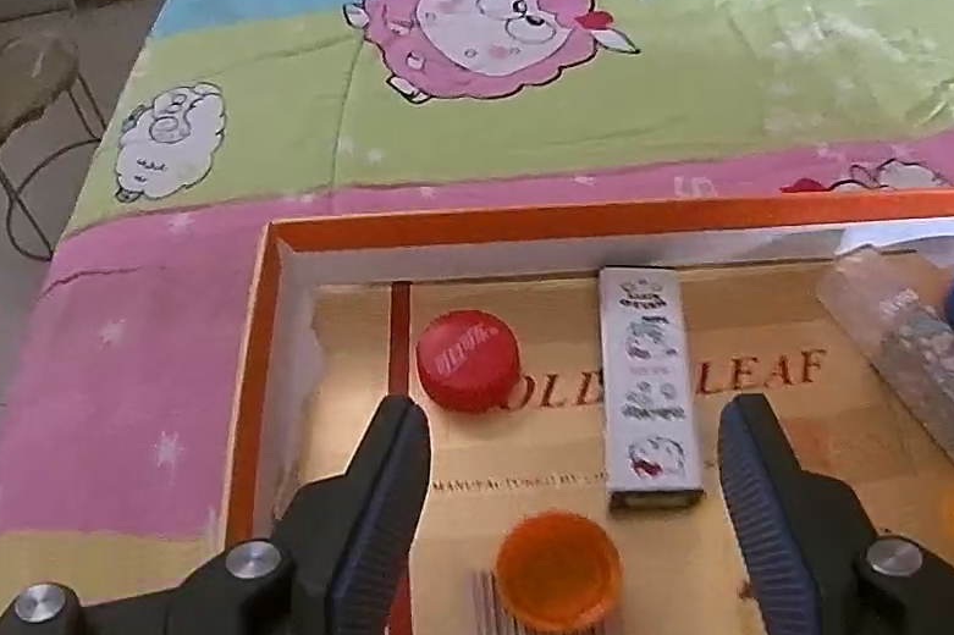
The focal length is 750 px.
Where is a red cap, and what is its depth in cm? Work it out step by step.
Position in the image: (467, 349)
Endpoints: (467, 309), (467, 412)
Size in pixels = 412 - 309 = 103 px
True size ≈ 3.0 cm
Distance = focal length × true size / size in pixels = 750 × 3.0 / 103 = 21.8 cm
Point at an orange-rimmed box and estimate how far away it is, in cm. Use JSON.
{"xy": [345, 290], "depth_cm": 23.2}
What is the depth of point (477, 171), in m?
0.278
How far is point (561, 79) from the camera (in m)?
0.317
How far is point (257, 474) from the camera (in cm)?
17.4
